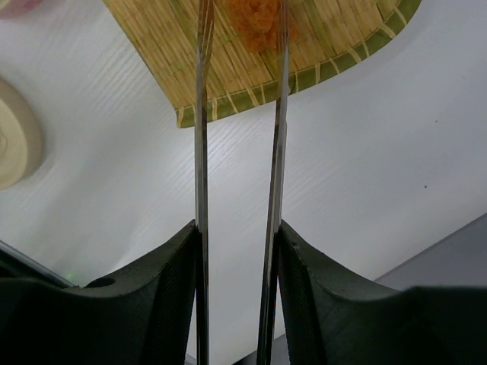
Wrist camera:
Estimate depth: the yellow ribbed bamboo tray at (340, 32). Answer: 221 mm
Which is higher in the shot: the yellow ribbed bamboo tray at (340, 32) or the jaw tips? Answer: The yellow ribbed bamboo tray at (340, 32)
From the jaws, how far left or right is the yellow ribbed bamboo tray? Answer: Right by 77 mm
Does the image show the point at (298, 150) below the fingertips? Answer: No
